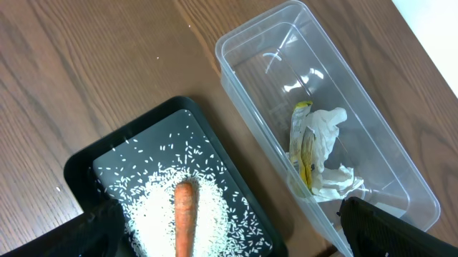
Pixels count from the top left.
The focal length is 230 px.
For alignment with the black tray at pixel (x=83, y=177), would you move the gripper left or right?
left
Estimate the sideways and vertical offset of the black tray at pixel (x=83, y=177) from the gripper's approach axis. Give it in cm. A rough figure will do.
left 20 centimeters, down 13 centimeters
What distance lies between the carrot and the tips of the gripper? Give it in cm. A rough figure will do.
23 centimeters
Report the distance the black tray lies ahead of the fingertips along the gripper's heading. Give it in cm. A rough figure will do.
18 centimeters
